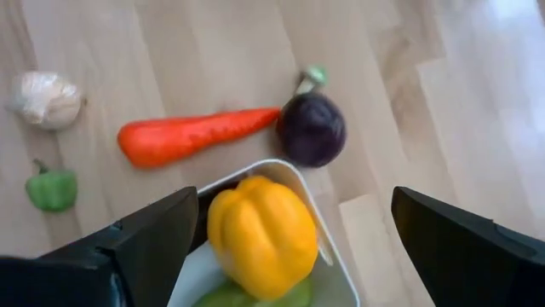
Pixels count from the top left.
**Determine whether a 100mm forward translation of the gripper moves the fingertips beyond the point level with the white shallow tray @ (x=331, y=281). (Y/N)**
Y.

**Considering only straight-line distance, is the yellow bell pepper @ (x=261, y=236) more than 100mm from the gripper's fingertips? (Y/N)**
N.

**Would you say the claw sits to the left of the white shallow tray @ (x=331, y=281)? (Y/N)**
Y.

